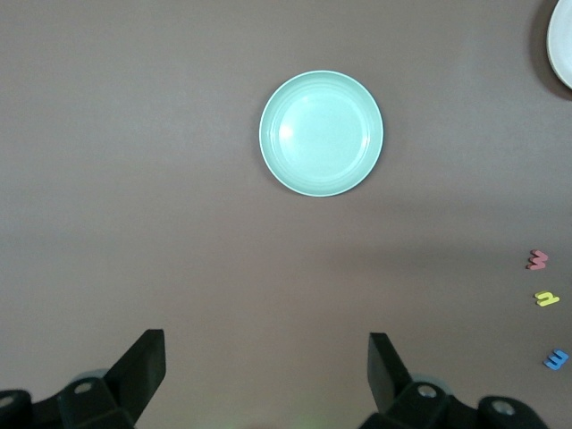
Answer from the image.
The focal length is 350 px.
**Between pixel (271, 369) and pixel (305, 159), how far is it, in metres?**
0.401 metres

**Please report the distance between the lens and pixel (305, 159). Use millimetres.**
583 millimetres

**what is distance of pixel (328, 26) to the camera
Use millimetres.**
552 millimetres

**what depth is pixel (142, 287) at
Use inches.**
25.2 inches

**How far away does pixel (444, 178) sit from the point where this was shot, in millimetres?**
587 millimetres

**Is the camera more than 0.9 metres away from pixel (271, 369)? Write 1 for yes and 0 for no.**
0

